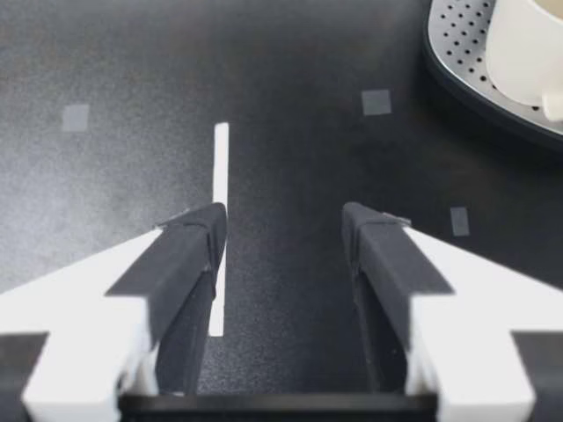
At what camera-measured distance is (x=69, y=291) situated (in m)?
0.07

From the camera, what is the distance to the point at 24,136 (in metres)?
0.40

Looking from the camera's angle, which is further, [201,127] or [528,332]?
[201,127]

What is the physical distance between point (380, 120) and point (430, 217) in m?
0.08

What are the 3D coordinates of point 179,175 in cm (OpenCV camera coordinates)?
(-6.8, -3.0, 38.5)

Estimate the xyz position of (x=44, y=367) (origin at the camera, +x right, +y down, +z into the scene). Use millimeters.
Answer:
(-24, 15, 57)

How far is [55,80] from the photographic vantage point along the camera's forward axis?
41.7 cm

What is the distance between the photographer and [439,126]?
38.2cm

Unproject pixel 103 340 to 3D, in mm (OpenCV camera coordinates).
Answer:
(-19, 13, 61)

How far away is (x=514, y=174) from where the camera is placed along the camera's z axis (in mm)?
368

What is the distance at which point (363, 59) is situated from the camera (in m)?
0.40

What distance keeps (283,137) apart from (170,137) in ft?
0.26

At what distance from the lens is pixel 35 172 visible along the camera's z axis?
39.4cm

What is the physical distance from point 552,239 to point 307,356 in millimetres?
170

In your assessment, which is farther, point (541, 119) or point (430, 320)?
point (541, 119)

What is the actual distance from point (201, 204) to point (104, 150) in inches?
3.26

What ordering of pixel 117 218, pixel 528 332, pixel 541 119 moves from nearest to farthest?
pixel 528 332 < pixel 541 119 < pixel 117 218

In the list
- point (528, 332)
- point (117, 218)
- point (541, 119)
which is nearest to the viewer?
point (528, 332)

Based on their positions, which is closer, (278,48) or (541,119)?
(541,119)

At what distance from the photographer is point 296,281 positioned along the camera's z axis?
13.95 inches

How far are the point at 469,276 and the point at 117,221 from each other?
33.1 cm

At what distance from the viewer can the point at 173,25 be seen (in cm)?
42.5

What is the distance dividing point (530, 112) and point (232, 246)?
20.3 cm
